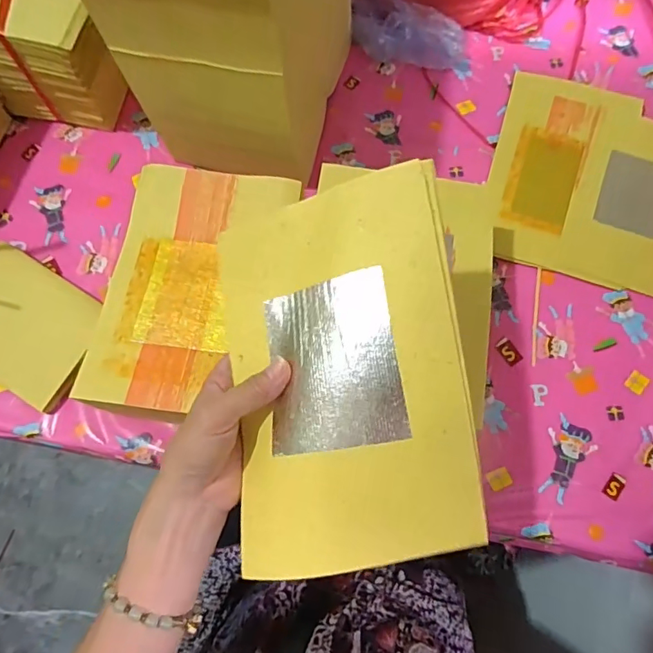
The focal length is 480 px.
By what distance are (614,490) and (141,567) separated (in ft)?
1.339

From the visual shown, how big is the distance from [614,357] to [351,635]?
375 mm

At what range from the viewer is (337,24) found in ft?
1.831

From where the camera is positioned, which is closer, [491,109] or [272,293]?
[272,293]

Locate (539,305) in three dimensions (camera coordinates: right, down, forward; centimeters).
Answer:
(22.7, -2.2, 50.2)

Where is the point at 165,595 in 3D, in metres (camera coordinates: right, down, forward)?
(-0.102, 0.171, 0.307)

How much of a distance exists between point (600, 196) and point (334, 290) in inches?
16.21

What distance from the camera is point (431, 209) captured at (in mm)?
280

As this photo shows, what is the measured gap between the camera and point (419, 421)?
280 millimetres

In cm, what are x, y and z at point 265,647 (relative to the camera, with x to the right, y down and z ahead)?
(-5.6, 29.8, 44.3)

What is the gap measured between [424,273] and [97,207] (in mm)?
428

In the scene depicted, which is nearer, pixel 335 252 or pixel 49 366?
pixel 335 252

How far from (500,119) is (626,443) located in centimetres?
39.0

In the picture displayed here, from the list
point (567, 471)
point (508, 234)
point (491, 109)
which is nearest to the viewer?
point (567, 471)

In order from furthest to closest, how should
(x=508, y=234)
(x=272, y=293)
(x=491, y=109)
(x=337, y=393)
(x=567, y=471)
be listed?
(x=491, y=109) → (x=508, y=234) → (x=567, y=471) → (x=272, y=293) → (x=337, y=393)

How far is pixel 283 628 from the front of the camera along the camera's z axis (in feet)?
1.503

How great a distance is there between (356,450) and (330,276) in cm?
10.7

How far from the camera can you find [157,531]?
0.304 m

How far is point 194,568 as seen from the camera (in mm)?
317

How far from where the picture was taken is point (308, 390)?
0.972ft

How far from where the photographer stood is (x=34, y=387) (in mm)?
481

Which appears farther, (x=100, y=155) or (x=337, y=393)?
(x=100, y=155)

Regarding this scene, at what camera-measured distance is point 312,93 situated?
50.3 centimetres
